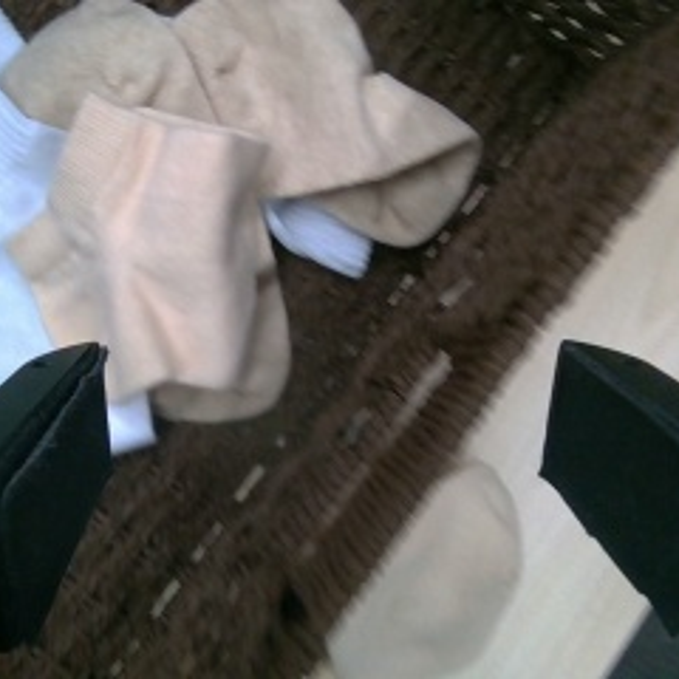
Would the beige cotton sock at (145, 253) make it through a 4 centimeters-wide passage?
no

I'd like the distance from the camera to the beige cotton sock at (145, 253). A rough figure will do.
approximately 19 centimeters

